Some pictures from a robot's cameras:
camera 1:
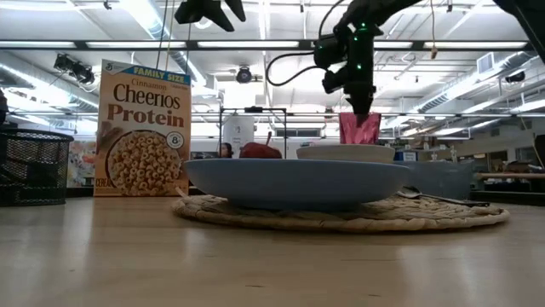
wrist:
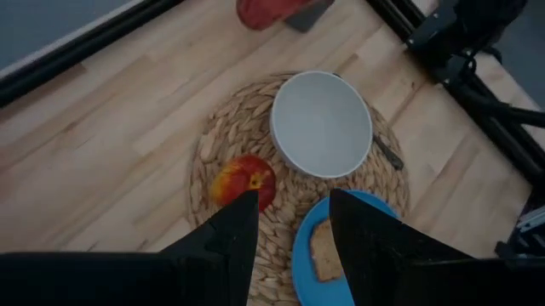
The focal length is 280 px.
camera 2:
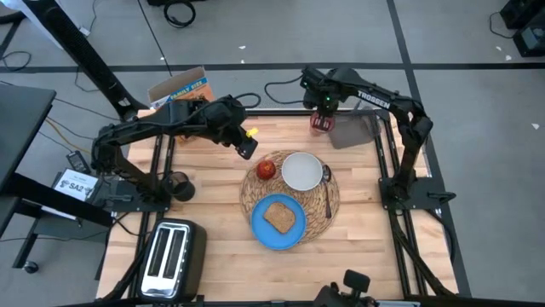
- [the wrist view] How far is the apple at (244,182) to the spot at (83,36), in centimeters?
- Approximately 29.9 cm.
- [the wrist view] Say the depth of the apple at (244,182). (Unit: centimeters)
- Looks like 31.1 cm.
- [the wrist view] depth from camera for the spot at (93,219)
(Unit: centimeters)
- 33.9 cm.
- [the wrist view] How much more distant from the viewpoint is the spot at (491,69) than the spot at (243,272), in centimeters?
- By about 55.1 cm.
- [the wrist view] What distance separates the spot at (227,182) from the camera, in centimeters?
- It's roughly 31.2 cm from the lens.
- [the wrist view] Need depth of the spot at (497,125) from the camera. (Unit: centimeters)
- Approximately 58.0 cm.
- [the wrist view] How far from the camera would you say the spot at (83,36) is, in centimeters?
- Maybe 36.7 cm.
